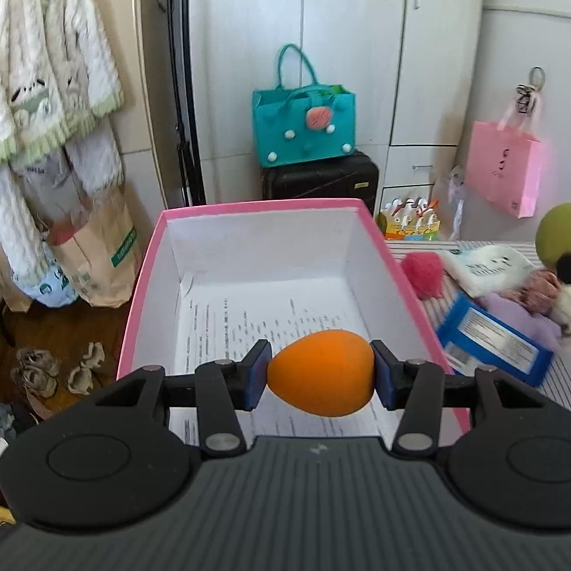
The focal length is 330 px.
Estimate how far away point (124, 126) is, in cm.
91.0
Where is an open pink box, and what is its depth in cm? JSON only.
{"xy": [361, 206], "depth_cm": 32.4}
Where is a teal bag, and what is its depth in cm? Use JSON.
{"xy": [304, 123], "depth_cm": 83.5}
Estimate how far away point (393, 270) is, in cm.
25.9
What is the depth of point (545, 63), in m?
0.675
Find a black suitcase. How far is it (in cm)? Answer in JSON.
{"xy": [322, 180], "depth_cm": 92.2}
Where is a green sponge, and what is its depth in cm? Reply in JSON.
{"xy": [565, 234], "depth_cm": 14.6}
